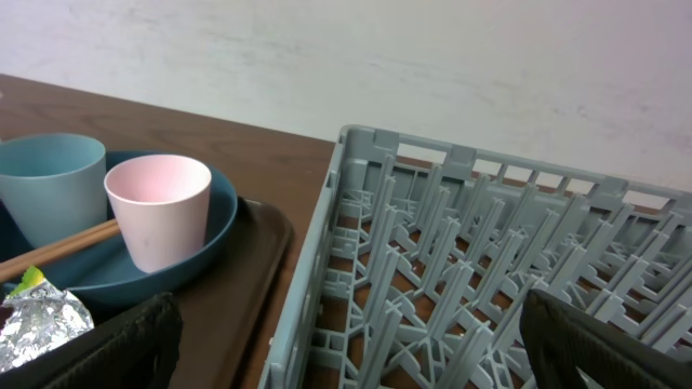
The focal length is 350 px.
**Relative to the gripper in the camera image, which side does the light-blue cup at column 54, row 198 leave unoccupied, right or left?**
Right

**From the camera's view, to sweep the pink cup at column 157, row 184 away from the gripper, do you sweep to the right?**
No

